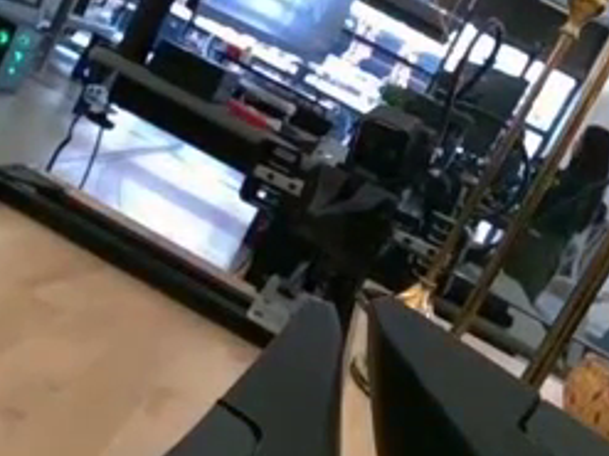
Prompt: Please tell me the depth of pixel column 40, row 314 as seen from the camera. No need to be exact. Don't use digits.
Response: Twenty-four inches

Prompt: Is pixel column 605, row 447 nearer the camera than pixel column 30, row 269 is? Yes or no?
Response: Yes

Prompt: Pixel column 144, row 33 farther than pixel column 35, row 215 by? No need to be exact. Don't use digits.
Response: Fourteen inches

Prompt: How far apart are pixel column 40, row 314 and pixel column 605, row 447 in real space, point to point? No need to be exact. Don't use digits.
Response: Twenty-three inches

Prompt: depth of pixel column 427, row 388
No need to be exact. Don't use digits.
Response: Three inches

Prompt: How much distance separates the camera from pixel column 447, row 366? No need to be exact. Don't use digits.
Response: Three inches

